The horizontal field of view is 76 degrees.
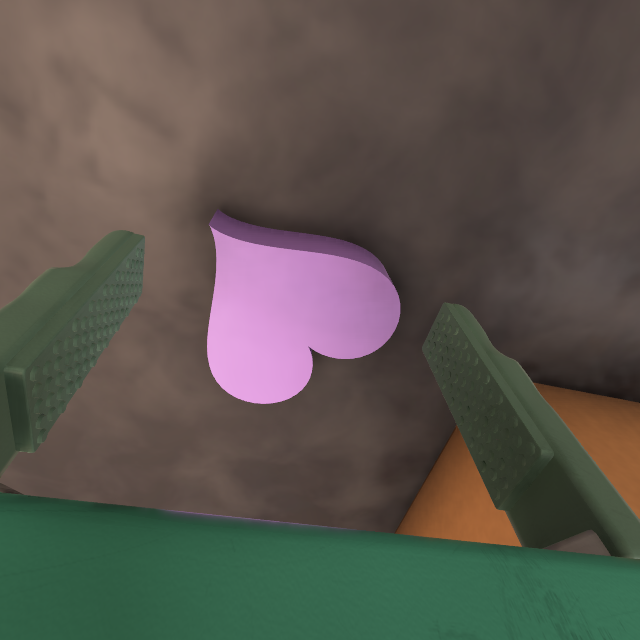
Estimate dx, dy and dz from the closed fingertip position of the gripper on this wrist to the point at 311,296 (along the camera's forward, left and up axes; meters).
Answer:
(0.021, -0.005, 0.002)

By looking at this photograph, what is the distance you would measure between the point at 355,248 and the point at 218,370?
0.081 metres

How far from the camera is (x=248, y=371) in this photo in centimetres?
18.4

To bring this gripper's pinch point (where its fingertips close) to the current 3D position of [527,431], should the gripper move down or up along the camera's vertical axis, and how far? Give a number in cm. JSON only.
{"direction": "down", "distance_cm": 3.4}

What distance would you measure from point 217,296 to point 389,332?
7.4cm

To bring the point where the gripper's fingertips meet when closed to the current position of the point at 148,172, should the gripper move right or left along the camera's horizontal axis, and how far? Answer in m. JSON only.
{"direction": "left", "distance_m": 0.059}

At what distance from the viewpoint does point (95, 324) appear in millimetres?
102

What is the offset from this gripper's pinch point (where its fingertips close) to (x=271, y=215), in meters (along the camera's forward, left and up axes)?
(0.025, 0.012, 0.036)

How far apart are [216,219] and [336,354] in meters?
0.076

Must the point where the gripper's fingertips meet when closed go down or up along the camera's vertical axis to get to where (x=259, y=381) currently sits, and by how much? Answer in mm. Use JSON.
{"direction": "down", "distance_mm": 36}

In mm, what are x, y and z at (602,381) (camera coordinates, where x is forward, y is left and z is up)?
(230, -159, -35)

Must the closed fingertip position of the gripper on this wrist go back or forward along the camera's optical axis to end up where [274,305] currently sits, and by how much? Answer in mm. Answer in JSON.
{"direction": "forward", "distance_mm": 22}

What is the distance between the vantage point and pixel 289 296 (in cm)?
16.6

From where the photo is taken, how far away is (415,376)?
0.220m

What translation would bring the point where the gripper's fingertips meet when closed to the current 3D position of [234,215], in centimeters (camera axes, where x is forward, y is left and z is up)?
(2.4, 2.8, 3.6)

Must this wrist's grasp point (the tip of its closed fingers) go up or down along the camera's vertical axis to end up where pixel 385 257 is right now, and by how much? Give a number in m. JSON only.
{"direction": "up", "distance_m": 0.020}

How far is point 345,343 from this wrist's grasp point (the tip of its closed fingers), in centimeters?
4.3

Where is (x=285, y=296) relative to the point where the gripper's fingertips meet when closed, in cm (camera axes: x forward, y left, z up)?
(2.0, 0.6, 0.2)

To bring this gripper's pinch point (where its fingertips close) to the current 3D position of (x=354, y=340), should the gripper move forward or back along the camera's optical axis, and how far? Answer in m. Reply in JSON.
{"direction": "forward", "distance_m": 0.033}

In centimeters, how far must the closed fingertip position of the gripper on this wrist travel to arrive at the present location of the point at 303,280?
1.9
